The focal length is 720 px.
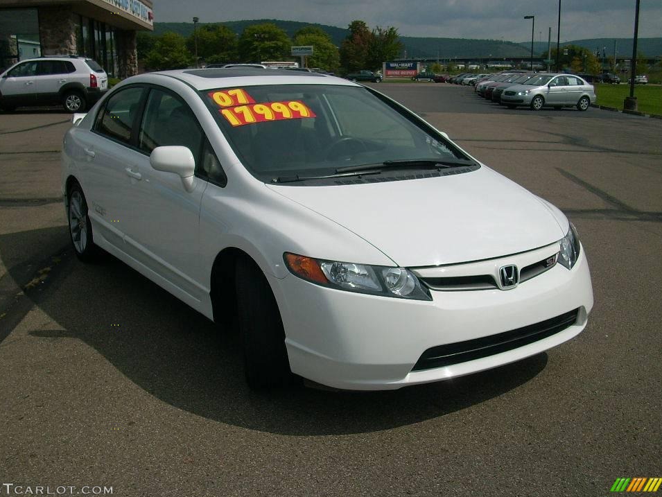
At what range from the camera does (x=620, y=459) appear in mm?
3016

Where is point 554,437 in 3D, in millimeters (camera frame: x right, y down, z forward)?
(994, 840, 3200)

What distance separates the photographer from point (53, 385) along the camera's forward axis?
3.69 m

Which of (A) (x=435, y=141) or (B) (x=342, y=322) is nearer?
(B) (x=342, y=322)

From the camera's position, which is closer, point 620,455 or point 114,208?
point 620,455

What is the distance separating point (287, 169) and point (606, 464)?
6.89ft

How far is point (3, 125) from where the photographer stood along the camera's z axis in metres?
18.1

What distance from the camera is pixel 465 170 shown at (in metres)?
4.27

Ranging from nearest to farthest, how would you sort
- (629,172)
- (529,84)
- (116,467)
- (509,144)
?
1. (116,467)
2. (629,172)
3. (509,144)
4. (529,84)

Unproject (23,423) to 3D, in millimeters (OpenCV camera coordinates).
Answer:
(-1413, 804, 3302)

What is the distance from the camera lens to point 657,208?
8487 mm

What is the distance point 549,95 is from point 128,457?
29.7 meters

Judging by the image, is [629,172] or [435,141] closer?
[435,141]

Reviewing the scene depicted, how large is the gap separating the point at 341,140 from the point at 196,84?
963mm

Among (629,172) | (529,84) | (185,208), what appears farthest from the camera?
(529,84)

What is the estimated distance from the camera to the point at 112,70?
40154mm

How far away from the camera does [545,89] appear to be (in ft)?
98.3

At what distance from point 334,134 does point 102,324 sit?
6.20ft

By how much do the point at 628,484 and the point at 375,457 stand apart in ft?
3.31

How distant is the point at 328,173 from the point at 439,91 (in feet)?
163

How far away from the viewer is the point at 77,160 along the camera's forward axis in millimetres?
5583

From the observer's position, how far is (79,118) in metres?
6.35

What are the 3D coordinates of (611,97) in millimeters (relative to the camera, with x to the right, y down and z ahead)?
(16915, -9108, 43316)
